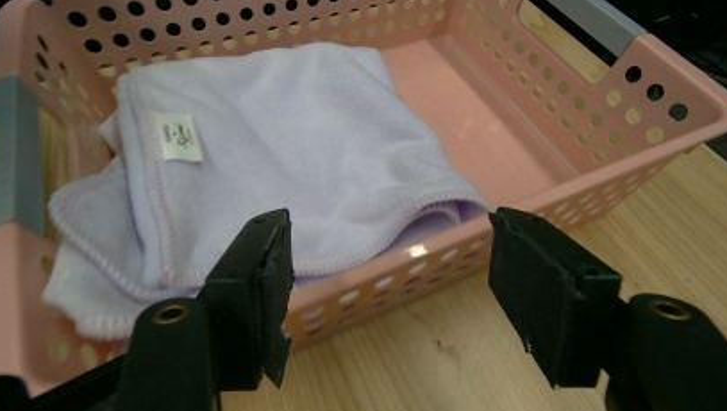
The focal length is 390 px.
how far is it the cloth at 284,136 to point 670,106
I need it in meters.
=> 0.196
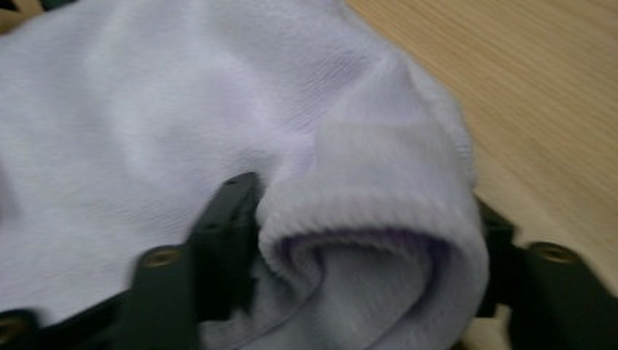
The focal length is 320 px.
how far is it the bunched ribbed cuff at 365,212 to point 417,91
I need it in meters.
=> 0.055
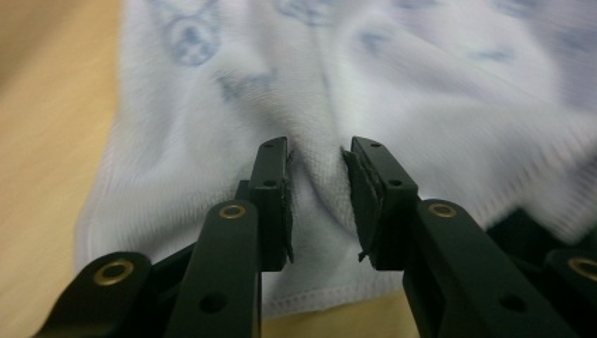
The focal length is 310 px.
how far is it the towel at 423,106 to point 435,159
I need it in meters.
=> 0.028
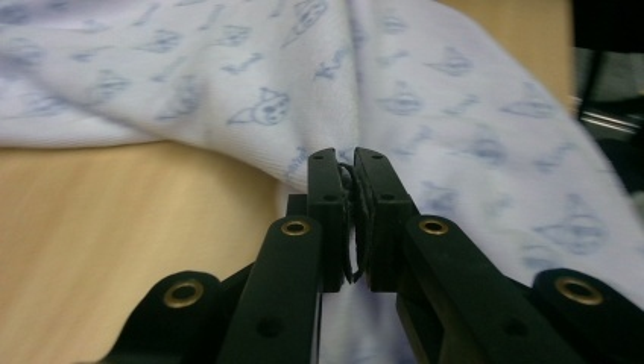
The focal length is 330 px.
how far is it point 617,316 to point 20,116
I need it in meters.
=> 0.266
